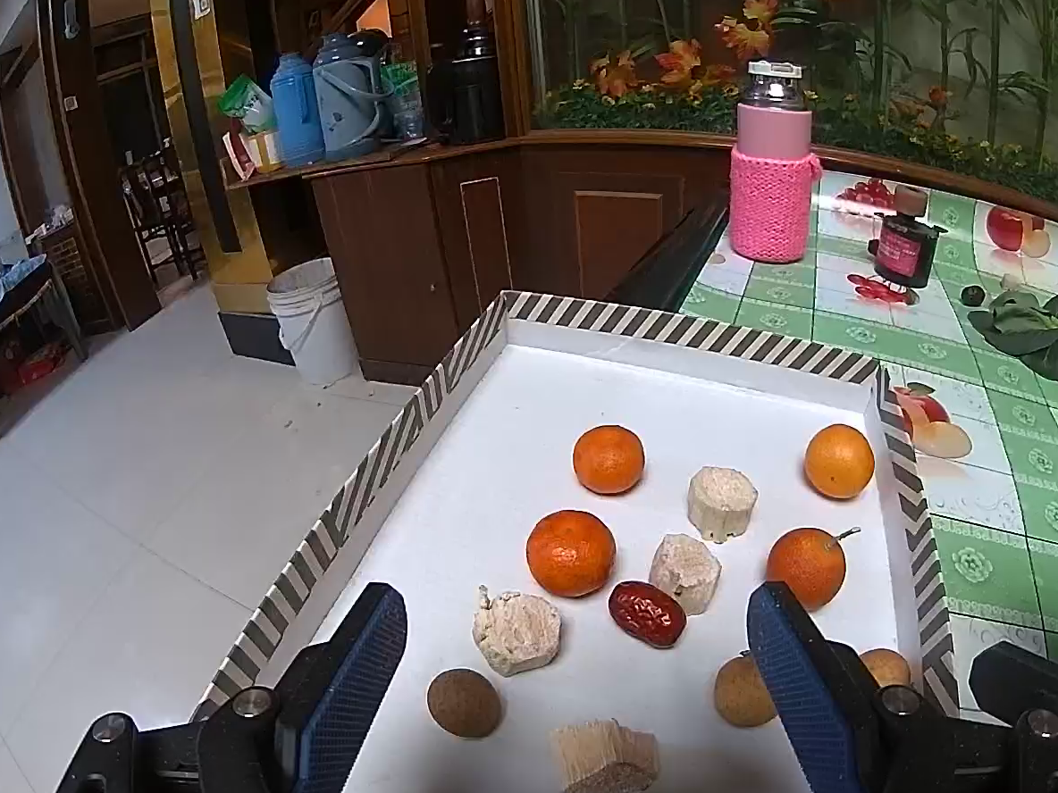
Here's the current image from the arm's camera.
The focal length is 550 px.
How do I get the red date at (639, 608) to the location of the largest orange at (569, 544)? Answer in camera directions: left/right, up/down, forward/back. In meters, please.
left: 0.024; up: 0.021; forward: 0.009
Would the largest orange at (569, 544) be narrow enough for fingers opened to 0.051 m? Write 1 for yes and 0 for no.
1
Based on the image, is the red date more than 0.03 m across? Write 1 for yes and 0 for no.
0
